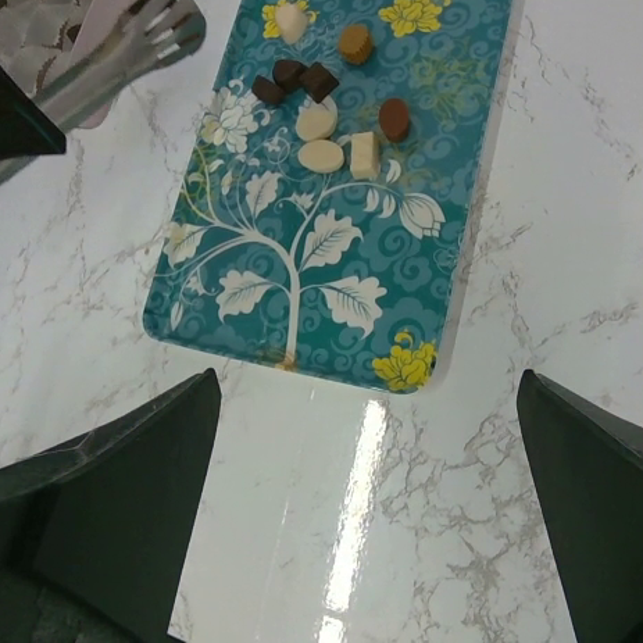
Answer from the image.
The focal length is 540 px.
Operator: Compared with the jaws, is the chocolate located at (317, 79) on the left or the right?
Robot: left
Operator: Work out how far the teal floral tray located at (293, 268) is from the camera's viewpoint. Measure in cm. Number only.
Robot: 44.8
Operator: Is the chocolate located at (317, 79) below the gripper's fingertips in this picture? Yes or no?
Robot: no
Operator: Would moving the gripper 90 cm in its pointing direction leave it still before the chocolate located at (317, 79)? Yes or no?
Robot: no
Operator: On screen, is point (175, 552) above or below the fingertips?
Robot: below
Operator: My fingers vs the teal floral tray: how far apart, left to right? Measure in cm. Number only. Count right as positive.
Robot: -6.1
